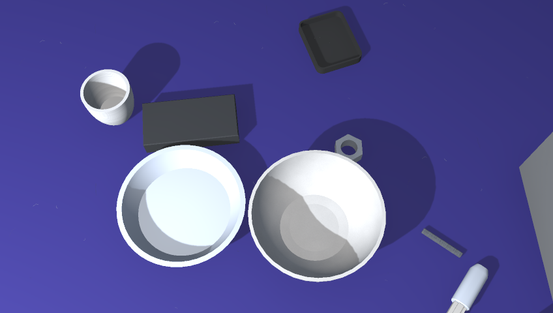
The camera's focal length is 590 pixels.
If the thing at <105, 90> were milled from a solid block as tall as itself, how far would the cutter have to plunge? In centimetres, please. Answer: 3.9
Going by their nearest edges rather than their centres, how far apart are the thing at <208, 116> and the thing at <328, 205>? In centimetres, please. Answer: 6.0
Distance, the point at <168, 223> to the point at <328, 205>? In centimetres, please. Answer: 15.4
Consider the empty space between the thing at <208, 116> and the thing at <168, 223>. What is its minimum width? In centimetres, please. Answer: 0.8
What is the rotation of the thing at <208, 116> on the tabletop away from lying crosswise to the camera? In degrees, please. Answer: 6
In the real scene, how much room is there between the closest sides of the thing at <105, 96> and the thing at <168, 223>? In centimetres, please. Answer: 5.0
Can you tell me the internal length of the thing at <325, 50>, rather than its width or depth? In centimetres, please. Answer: 6.3
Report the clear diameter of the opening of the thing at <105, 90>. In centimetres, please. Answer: 4.2
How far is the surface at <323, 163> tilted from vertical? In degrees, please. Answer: 21
